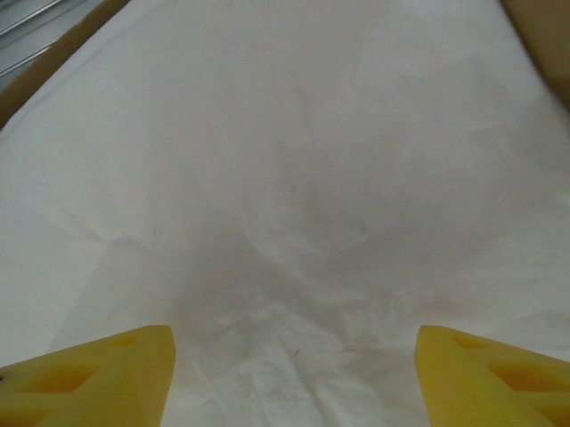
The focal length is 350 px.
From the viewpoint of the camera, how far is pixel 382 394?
4.07 inches

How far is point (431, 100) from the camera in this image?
0.10 metres

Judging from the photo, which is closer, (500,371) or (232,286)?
(500,371)

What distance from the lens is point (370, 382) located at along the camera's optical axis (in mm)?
103

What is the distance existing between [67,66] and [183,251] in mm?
67

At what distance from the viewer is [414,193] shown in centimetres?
9.8

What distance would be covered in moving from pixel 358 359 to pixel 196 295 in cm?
5.2

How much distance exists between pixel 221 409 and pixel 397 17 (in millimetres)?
126

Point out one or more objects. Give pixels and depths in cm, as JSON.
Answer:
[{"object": "napkins", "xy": [294, 160], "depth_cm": 10.1}]

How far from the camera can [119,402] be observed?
0.07m

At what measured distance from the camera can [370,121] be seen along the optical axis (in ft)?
0.32

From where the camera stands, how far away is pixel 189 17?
99 mm

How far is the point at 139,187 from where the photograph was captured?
0.11 metres

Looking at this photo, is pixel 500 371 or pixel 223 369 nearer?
pixel 500 371

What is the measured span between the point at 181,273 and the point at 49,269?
4.4 centimetres

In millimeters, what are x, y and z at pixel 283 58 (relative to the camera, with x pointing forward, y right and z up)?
(98, -2, 44)

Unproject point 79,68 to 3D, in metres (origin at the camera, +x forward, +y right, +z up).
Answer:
(0.105, -0.064, 0.044)
